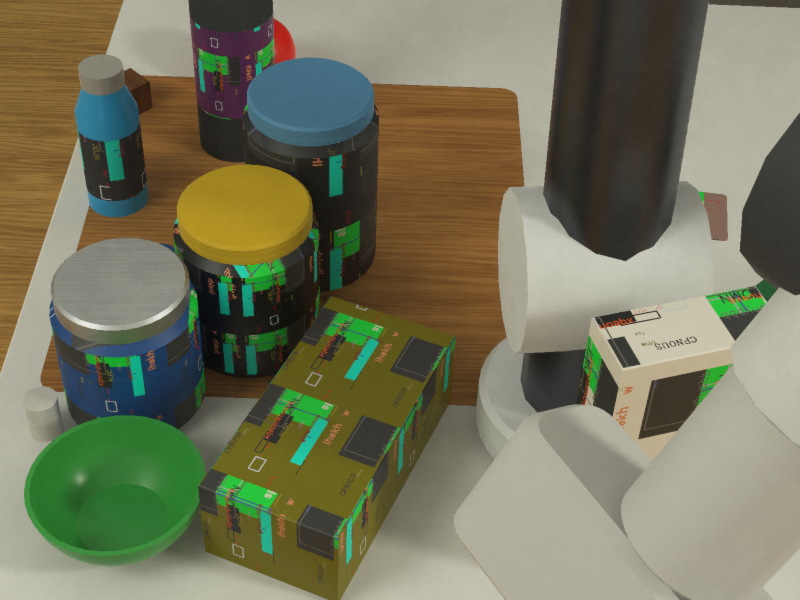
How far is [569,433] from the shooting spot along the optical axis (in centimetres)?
52.2

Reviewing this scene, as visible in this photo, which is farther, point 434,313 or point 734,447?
point 434,313

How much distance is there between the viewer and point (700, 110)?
3.639 ft

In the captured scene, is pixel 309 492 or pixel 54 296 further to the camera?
pixel 54 296

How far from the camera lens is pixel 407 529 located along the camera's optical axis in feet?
2.60

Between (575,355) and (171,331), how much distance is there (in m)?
0.23

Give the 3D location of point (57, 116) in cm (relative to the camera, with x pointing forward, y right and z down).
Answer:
(216.3, -54.4, -29.1)

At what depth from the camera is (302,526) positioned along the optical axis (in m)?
0.72

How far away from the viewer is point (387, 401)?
78.4 centimetres

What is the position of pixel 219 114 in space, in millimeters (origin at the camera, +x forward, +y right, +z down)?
(1010, -134, -137)

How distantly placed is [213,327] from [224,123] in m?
0.23

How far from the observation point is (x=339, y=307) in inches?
33.04

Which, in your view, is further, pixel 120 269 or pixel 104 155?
pixel 104 155

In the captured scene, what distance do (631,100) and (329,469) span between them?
0.841 ft

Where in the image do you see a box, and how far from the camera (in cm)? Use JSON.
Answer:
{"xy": [328, 448], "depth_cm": 75.7}

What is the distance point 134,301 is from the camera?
2.557ft

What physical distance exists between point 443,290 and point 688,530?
49.0 centimetres

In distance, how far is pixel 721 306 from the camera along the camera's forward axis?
2.204 ft
